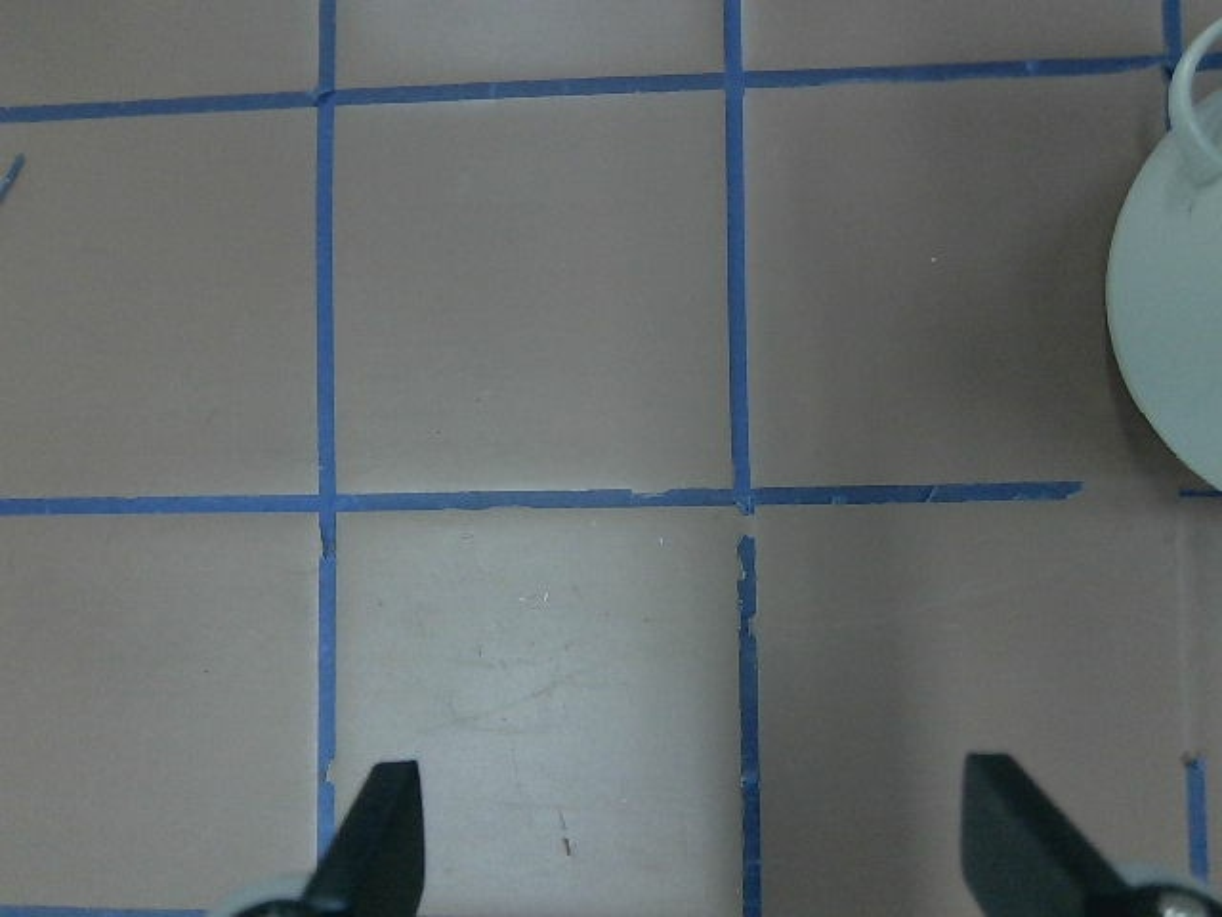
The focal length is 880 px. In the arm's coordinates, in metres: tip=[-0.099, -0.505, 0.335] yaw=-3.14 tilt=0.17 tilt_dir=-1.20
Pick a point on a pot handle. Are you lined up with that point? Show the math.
Pot handle: pixel (1194, 142)
Spot straight below the gripper: (676, 593)
Offset right in the image ≈ 0.259 m
Offset up in the image ≈ 0.226 m
Image right, in the arm's axes = (cos(yaw), sin(yaw)) = (cos(-3.14), sin(-3.14)) = (-1.000, -0.002)
Image up, in the arm's axes = (-sin(yaw), cos(yaw)) = (0.002, -1.000)
Move = offset right × image right + offset up × image up = 0.259 × (-1.000, -0.002) + 0.226 × (0.002, -1.000) = (-0.259, -0.227) m
New position = tip + move = (-0.099, -0.505) + (-0.259, -0.227) = (-0.358, -0.732) m
Length of the move = √((-0.259)² + (-0.227)²) = 0.344 m
Lined up (within 0.02 m)? 0.344 ≥ 0.02, so no
